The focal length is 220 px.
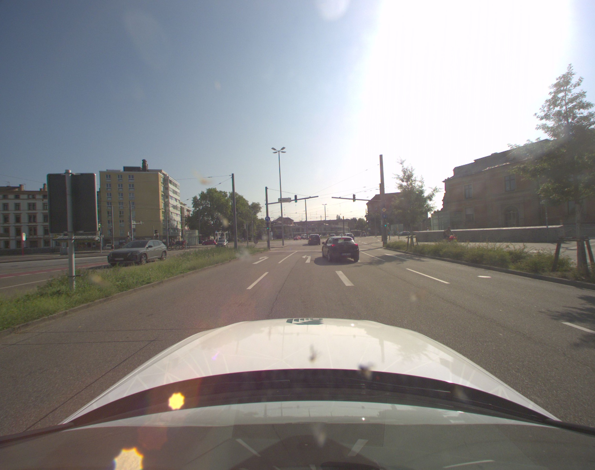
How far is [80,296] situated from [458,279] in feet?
34.5

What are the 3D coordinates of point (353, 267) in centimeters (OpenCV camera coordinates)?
(243, 154, 1046)

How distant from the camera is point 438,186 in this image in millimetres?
16988

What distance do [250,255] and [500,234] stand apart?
23.5m

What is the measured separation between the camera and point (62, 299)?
15.2ft

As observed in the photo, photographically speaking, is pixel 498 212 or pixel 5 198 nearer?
pixel 498 212

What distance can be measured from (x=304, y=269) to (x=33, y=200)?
302ft

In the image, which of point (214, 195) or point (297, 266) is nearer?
point (297, 266)

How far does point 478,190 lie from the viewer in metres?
38.8

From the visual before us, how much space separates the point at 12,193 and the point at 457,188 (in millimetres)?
110287

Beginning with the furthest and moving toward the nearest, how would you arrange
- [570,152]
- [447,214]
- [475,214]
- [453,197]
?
[453,197] → [475,214] → [447,214] → [570,152]

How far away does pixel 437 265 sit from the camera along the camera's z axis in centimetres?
1023

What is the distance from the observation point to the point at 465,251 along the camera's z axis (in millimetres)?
11069

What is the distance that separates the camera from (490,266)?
352 inches

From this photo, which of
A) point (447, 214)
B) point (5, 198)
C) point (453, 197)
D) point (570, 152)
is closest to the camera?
point (570, 152)

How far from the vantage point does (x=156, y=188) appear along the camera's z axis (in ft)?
225

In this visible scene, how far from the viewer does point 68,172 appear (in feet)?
19.6

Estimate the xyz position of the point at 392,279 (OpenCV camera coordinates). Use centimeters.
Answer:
(302, 150, 742)

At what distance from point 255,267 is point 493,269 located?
397 inches

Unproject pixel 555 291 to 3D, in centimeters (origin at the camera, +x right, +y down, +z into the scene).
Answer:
(632, 141, 555)

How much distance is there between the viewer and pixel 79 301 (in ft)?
16.2

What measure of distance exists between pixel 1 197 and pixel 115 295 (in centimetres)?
9565

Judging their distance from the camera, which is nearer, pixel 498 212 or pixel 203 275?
pixel 203 275
